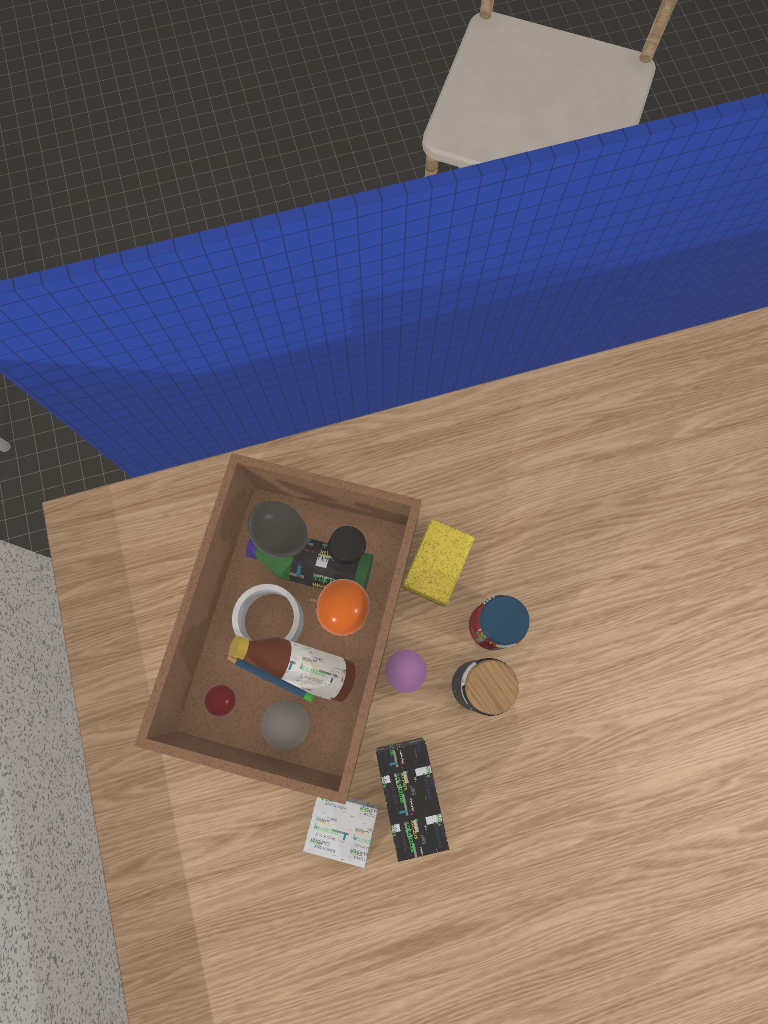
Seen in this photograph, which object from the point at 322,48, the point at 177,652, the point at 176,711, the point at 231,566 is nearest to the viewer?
the point at 177,652

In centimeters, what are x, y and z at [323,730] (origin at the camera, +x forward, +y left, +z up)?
(89.2, 8.3, -29.8)

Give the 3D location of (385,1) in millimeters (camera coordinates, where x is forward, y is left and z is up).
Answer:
(2117, -5, 1655)

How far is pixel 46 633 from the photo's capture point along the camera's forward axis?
3.833ft

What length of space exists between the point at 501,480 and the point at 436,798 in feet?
1.484

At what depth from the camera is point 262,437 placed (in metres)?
1.492

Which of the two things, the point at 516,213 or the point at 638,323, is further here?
the point at 638,323

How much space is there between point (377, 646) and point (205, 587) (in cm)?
24.4

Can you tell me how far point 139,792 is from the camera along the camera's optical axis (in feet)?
2.870

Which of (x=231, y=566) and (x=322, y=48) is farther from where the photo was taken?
(x=322, y=48)

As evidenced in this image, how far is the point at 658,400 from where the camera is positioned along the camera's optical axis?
101.5cm

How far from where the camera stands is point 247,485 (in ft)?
3.080

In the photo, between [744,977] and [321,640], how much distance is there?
0.683 m

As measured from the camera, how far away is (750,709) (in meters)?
0.901

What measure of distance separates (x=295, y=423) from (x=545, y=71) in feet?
3.197

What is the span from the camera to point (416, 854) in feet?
2.593

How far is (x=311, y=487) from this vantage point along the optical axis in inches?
35.02
